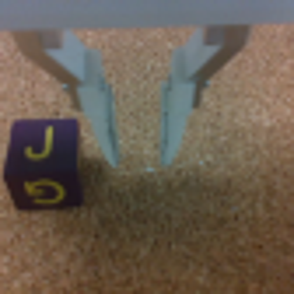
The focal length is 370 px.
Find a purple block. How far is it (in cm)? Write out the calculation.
Pixel: (40, 173)
Opposite edges: (43, 120), (43, 208)
Size in the image = 208 - 120 = 88 px
Physical size ≈ 4.5 cm
Depth = focal length * physical size / size in the image = 370 * 4.5 / 88 = 18.9 cm
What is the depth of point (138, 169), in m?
0.217
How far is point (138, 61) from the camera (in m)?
0.287
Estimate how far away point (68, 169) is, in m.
0.176
